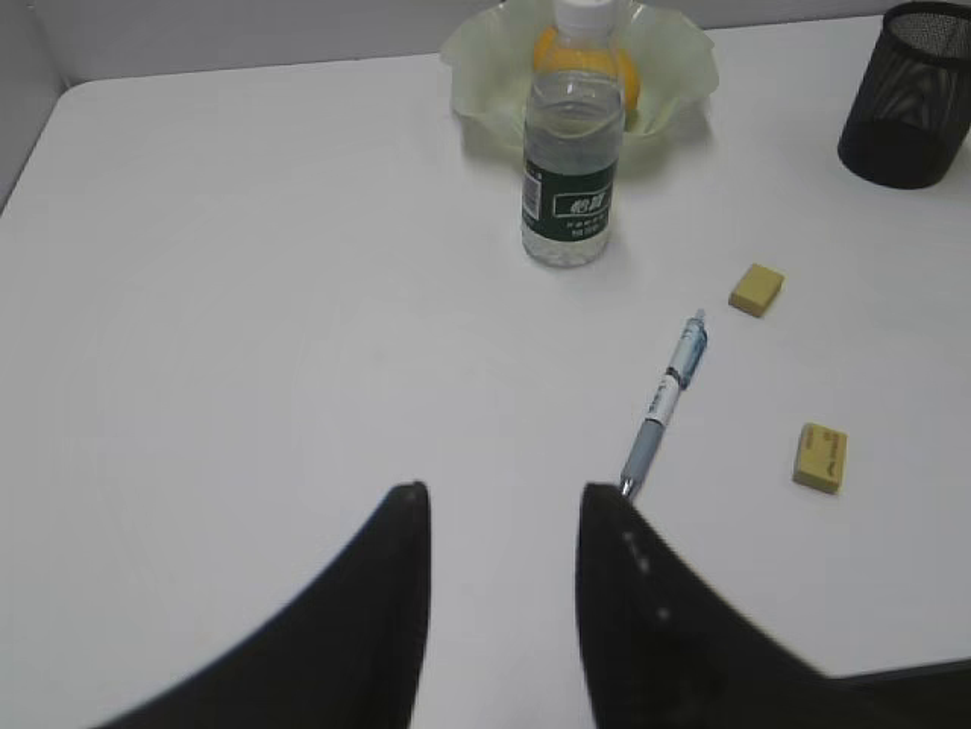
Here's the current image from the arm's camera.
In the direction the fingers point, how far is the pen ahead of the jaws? 12.4 in
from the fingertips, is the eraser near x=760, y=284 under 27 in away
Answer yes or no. yes
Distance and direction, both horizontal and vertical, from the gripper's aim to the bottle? right 1.8 in; up 1.6 in
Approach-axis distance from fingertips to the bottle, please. 13.3 in
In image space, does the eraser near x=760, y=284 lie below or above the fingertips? above
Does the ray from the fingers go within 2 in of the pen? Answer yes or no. no
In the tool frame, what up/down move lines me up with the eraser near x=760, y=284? down 2.6 in
